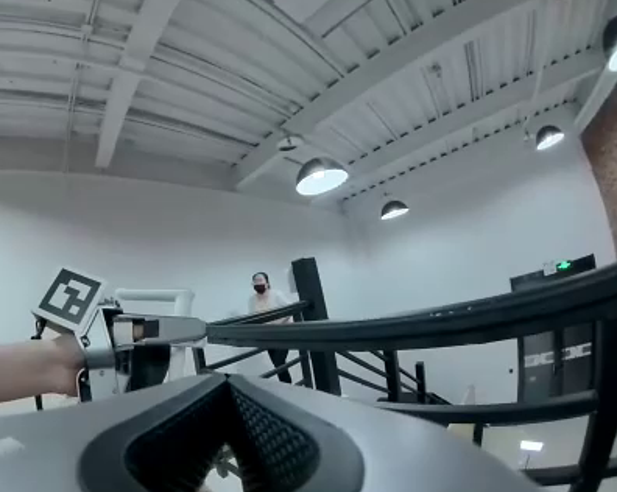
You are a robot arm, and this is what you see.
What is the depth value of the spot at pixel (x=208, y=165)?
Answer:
about 2.98 m
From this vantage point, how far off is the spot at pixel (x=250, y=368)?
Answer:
about 2.74 m
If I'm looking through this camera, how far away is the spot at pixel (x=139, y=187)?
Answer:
about 2.11 m
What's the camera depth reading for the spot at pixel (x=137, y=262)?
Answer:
about 1.94 m
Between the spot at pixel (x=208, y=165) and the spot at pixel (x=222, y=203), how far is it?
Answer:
about 0.58 m
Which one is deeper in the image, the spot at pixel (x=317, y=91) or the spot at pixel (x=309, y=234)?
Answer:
the spot at pixel (x=309, y=234)
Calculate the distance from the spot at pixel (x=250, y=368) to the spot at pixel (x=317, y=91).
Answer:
about 3.37 m
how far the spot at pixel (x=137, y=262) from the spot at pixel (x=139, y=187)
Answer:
about 0.87 m
